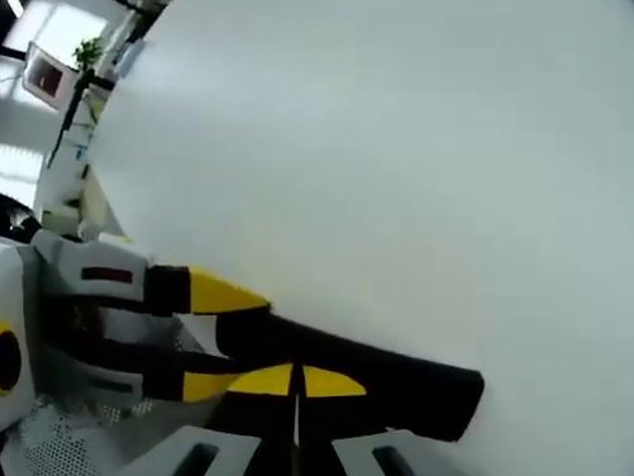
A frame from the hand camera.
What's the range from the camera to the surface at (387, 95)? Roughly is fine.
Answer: I'd say 14 centimeters.
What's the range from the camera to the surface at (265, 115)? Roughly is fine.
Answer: I'd say 18 centimeters.
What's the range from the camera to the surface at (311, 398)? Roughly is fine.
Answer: I'd say 8 centimeters.
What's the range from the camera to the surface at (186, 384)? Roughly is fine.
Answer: I'd say 12 centimeters.
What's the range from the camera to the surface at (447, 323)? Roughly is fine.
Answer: I'd say 11 centimeters.
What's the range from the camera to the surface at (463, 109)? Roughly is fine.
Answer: I'd say 11 centimeters.
